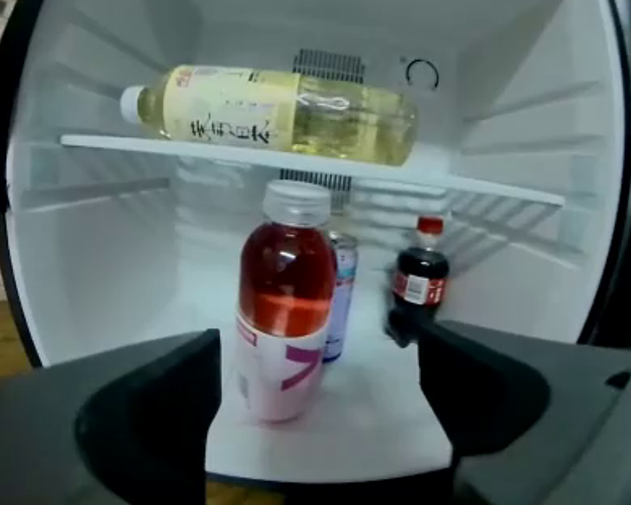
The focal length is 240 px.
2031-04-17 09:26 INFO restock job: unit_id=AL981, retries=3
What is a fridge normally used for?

Keeping food and drinks cold

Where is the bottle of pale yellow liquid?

It is lying on its side on the upper shelf of the fridge.

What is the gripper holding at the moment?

Nothing, its jaws are open

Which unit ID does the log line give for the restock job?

The unit ID in the log line is AL981.

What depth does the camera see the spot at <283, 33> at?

About 22.9 cm.

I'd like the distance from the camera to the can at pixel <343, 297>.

About 24.6 cm.

